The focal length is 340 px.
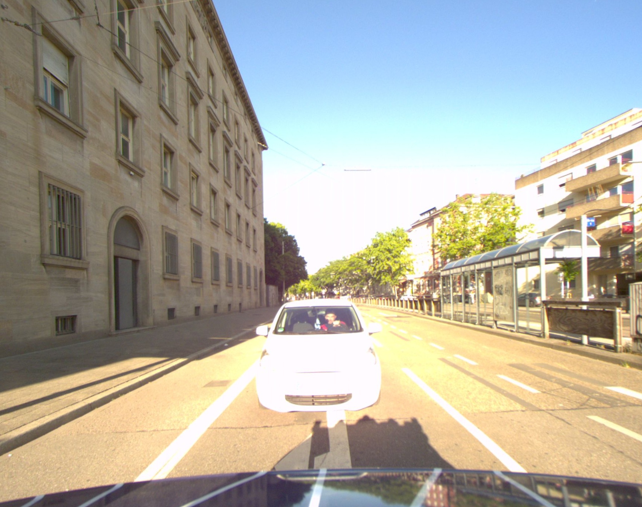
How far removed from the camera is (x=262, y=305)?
1546 inches

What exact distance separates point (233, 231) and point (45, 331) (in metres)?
19.4

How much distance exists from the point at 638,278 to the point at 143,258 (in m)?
44.9

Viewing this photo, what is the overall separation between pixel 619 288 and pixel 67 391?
44.7m

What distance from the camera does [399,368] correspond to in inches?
280

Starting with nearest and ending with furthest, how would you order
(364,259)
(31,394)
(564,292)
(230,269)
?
1. (31,394)
2. (230,269)
3. (564,292)
4. (364,259)

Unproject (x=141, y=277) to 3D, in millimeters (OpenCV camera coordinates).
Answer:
(-7452, 1065, 14132)

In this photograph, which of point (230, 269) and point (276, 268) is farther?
point (276, 268)

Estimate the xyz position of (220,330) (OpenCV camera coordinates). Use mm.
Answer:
(-4664, 3618, 15413)

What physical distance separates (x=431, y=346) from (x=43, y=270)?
431 inches

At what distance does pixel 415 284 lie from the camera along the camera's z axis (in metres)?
69.2

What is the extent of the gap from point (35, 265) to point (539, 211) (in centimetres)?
4638

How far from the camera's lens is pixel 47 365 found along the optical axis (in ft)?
24.6

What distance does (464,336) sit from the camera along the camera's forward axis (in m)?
11.8

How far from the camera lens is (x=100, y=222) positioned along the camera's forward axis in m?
11.6

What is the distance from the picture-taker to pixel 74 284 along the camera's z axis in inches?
396

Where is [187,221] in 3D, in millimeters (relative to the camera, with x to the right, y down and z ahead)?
(-7253, -1593, 18777)

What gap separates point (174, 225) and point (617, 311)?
17048mm

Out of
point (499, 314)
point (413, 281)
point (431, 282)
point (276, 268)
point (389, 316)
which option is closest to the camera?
point (499, 314)

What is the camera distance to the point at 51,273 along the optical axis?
929 centimetres

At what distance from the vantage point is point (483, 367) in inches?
275

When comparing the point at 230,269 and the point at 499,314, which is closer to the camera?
the point at 499,314

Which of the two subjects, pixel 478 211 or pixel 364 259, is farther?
pixel 364 259
